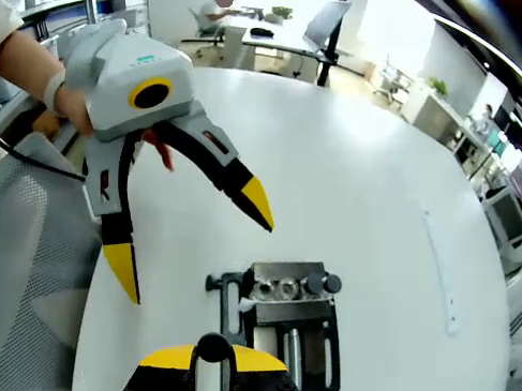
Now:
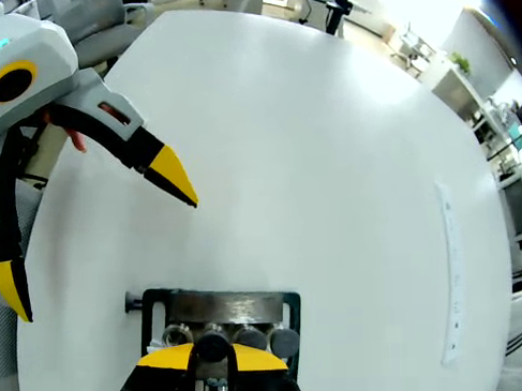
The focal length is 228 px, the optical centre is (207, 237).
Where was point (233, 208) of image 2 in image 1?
[277, 218]
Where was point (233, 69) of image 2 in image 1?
[260, 122]
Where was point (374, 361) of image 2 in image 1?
[391, 325]
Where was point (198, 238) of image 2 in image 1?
[257, 237]
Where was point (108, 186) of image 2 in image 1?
[183, 201]
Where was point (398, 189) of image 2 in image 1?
[386, 204]
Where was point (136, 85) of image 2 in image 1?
hidden
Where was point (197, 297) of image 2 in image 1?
[272, 264]
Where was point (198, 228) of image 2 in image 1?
[256, 231]
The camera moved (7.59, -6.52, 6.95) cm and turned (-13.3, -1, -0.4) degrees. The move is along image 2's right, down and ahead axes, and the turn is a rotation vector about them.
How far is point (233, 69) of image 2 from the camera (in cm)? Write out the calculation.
Same point in image 1: (260, 122)
Lens distortion: too large to triangulate
Depth by eye ~ 27.1 cm
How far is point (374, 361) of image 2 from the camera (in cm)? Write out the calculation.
Same point in image 1: (391, 325)
Lens distortion: too large to triangulate
Depth by eye ~ 17.0 cm
